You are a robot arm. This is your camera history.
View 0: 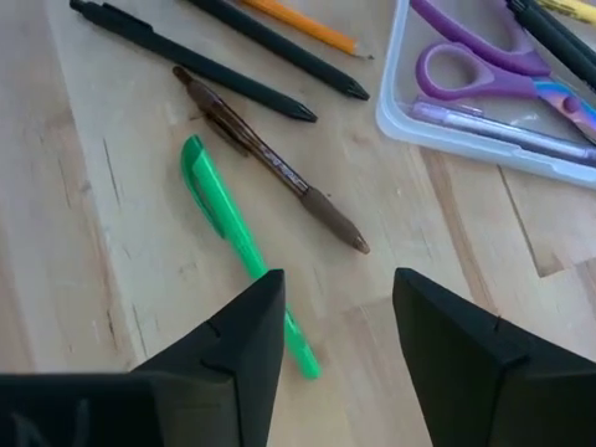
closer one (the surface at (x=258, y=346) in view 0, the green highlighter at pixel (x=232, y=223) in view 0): the surface at (x=258, y=346) in view 0
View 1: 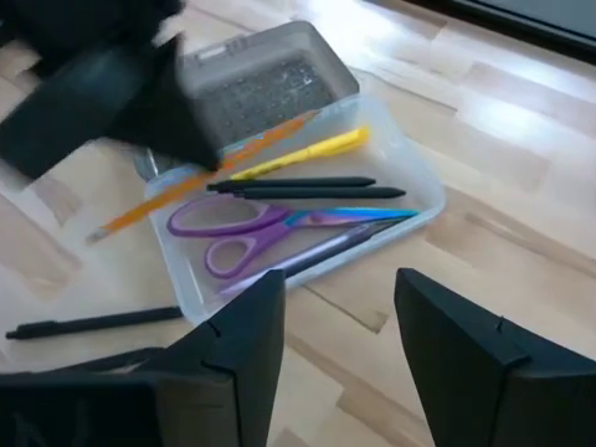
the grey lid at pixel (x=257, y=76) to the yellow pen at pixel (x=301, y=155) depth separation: 7.5 cm
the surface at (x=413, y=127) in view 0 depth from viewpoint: 22.8 cm
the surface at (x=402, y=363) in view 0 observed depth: 21.6 cm
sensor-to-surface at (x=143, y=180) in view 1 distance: 39.1 cm
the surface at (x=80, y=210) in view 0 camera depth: 21.2 cm
